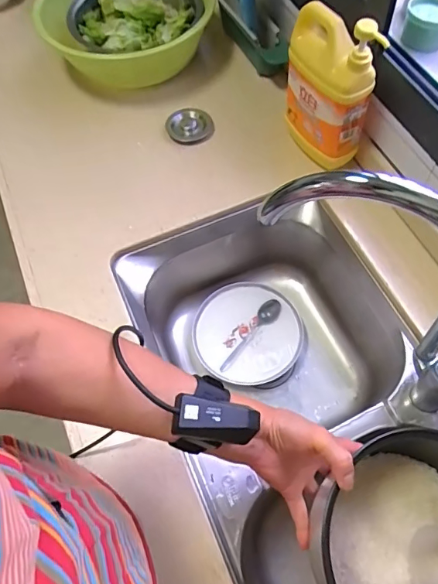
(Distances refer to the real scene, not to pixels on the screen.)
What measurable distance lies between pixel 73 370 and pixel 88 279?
14.76 inches

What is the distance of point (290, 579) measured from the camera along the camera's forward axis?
0.640 m

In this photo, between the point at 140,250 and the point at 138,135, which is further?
the point at 138,135

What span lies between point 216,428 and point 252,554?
13.20 inches

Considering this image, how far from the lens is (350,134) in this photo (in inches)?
28.02

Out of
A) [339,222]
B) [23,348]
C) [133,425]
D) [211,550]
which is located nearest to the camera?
[23,348]

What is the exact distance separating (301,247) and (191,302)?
23.0 cm

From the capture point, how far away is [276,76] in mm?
912

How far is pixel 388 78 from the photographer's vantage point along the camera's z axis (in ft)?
2.193

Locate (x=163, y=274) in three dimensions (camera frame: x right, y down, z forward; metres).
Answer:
(-0.094, -0.030, 0.787)

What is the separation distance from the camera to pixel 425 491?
489 mm

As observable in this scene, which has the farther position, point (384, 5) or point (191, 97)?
point (191, 97)

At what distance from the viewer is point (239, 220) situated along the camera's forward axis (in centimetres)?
78.7

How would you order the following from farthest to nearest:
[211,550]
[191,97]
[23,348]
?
[191,97], [211,550], [23,348]

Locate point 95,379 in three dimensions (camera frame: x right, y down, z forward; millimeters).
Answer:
(-100, 72, 376)

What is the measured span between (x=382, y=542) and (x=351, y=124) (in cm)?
57.8

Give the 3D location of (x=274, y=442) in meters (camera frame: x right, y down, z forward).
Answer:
(0.054, 0.145, 0.425)

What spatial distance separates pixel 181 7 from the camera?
897 mm

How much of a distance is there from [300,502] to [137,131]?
804 millimetres

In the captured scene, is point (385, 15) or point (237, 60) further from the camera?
point (237, 60)

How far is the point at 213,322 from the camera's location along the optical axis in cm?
85.6

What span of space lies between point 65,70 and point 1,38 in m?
0.220

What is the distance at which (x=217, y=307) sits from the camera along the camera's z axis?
0.869 m
